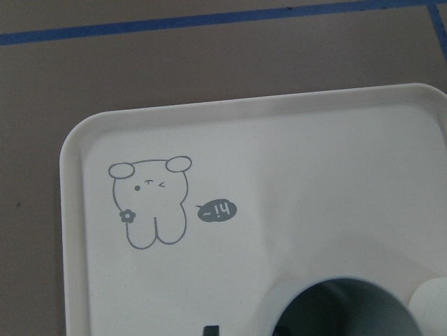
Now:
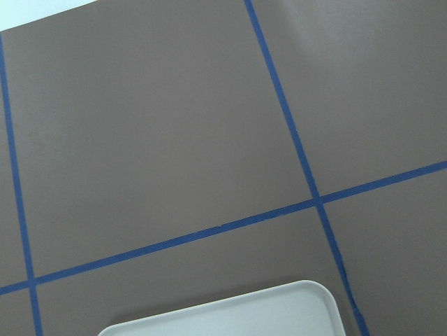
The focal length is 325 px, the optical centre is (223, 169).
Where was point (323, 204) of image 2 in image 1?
[437, 5]
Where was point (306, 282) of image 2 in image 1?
[421, 90]
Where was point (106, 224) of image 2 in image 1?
out of view
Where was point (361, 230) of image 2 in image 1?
out of view
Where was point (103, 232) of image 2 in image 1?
out of view
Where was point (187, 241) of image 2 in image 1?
[242, 20]
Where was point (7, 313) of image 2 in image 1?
out of view
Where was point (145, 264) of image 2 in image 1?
[172, 41]
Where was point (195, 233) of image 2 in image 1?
[256, 10]
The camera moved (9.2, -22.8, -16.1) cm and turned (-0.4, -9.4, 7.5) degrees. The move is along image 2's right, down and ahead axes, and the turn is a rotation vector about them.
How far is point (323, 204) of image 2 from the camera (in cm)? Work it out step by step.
Match in image 1: (437, 5)
Lens distortion: small
With the camera's turn undone = (437, 5) rotated by (0.4, 9.4, -7.5) degrees = (496, -54)
Shift in y = -54 - 204 = -258 px
Pixels from centre = -54 - 169 = -223 px
Depth = (focal length * move down - pixels from centre * move ahead) / shift = (325 * (-22.8) - (-223) * (-16.1)) / (-258) = (-7410 - 3590.3) / (-258) = -11000.3 / (-258) = 42.6 cm
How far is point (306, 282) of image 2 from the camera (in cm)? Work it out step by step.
Match in image 1: (421, 90)
Lens distortion: small
With the camera's turn undone = (421, 90) rotated by (0.4, 9.4, -7.5) degrees = (489, 45)
Shift in y = 45 - 282 = -237 px
Pixels from centre = 45 - 169 = -124 px
Depth = (focal length * move down - pixels from centre * move ahead) / shift = (325 * (-22.8) - (-124) * (-16.1)) / (-237) = (-7410 - 1996.4) / (-237) = -9406.4 / (-237) = 39.7 cm
